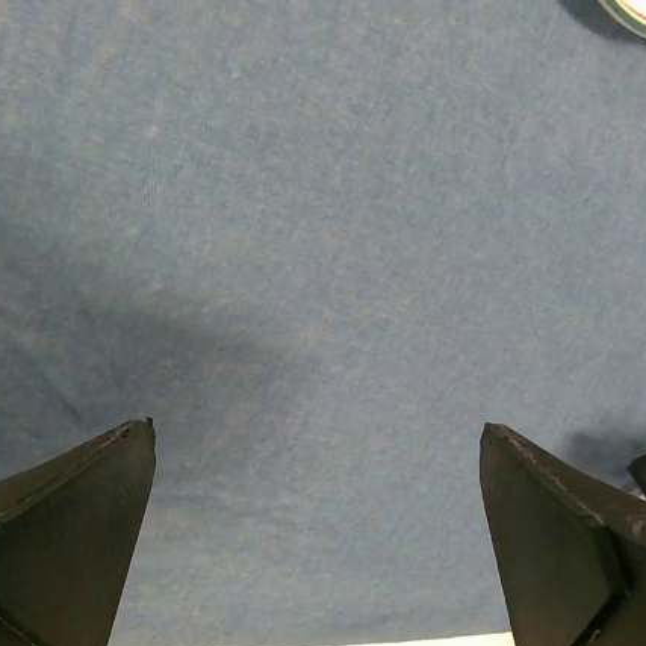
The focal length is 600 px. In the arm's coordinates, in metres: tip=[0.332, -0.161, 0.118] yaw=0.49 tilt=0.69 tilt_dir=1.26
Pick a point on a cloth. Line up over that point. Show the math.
Cloth: at (324, 238)
Where the gripper would land: (190, 319)
Error right in the picture: about 0.057 m
Error up in the picture: about 0.026 m
Picture right, in the arm's axes = (cos(yaw), sin(yaw)) = (cos(0.49), sin(0.49)) = (0.882, 0.471)
Picture up, in the arm's axes = (-sin(yaw), cos(yaw)) = (-0.471, 0.882)
Move = error right * picture right + error up * picture up = 0.057 * (0.882, 0.471) + 0.026 * (-0.471, 0.882) = (0.038, 0.050) m
Goal = tip + move = (0.332, -0.161) + (0.038, 0.050) = (0.370, -0.111) m
Length of the move = sqrt(0.038^2 + 0.050^2) = 0.063 m
Lined up already (within 0.02 m)? 0.063 >= 0.02, so no
